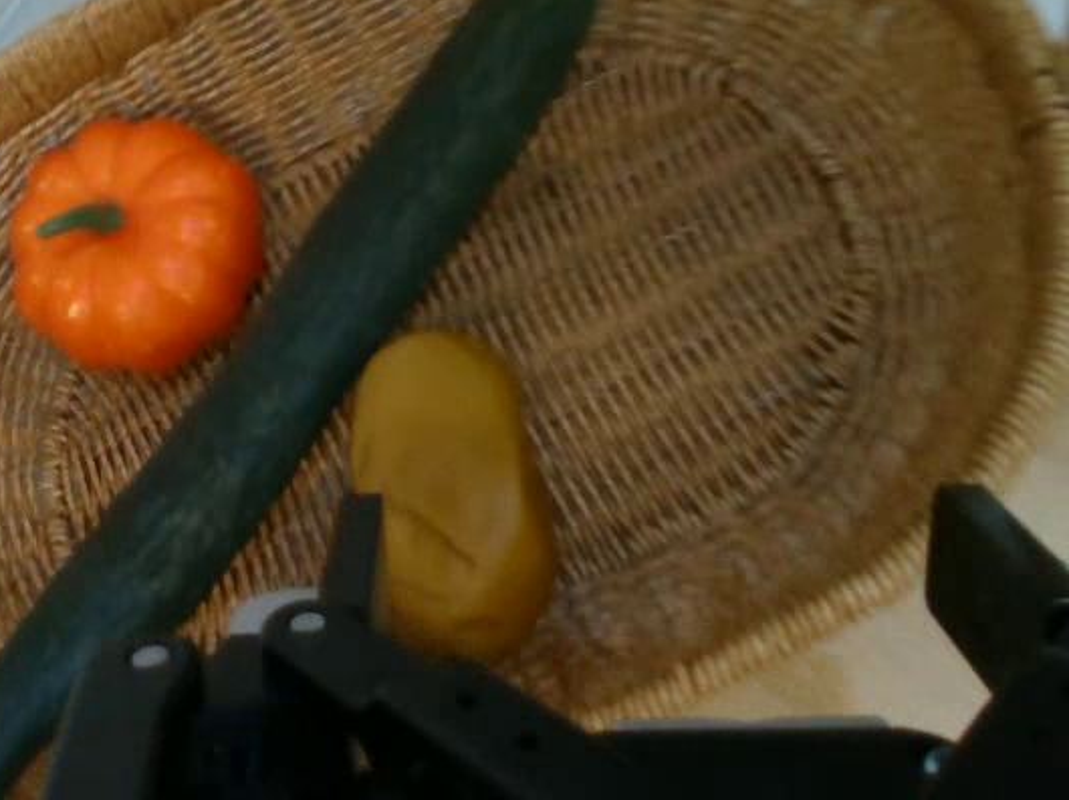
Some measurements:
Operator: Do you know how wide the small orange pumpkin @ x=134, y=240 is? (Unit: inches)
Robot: Roughly 3.0 inches.
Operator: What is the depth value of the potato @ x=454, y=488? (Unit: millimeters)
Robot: The depth is 314 millimeters.
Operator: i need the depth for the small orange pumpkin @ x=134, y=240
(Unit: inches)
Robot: Its depth is about 14.6 inches.
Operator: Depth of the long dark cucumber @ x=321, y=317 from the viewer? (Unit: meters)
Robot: Looks like 0.348 meters.
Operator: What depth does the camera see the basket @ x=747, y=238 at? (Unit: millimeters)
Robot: Estimated at 376 millimeters.
